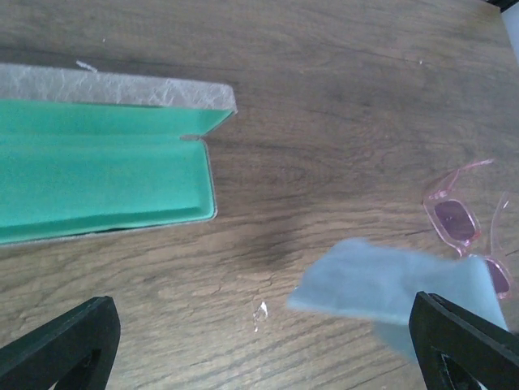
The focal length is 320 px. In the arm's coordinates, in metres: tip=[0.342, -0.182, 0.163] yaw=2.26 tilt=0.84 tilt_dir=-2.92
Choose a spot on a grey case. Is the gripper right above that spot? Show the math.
Grey case: pixel (98, 171)
Going straight down, the gripper lands at: (168, 301)
Offset right in the picture: about -0.056 m
Offset up in the picture: about 0.089 m
Picture right, in the arm's axes = (cos(yaw), sin(yaw)) = (cos(2.26), sin(2.26)) = (-0.636, 0.772)
Picture up, in the arm's axes = (-sin(yaw), cos(yaw)) = (-0.772, -0.636)
Move = offset right * picture right + offset up * picture up = -0.056 * (-0.636, 0.772) + 0.089 * (-0.772, -0.636) = (-0.033, -0.100) m
Target = tip + move = (0.342, -0.182) + (-0.033, -0.100) = (0.309, -0.282) m
Distance to move = sqrt((-0.033)^2 + (-0.100)^2) = 0.105 m
Lined up (within 0.02 m)? 0.105 >= 0.02, so no
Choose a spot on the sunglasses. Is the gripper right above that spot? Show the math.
Sunglasses: pixel (461, 222)
Going straight down, the gripper lands at: (168, 301)
Offset right in the picture: about 0.317 m
Offset up in the picture: about 0.082 m
Picture right, in the arm's axes = (cos(yaw), sin(yaw)) = (cos(2.26), sin(2.26)) = (-0.636, 0.772)
Picture up, in the arm's axes = (-sin(yaw), cos(yaw)) = (-0.772, -0.636)
Move = offset right * picture right + offset up * picture up = 0.317 * (-0.636, 0.772) + 0.082 * (-0.772, -0.636) = (-0.265, 0.193) m
Target = tip + move = (0.342, -0.182) + (-0.265, 0.193) = (0.077, 0.011) m
Distance to move = sqrt((-0.265)^2 + 0.193^2) = 0.328 m
Lined up (within 0.02 m)? 0.328 >= 0.02, so no
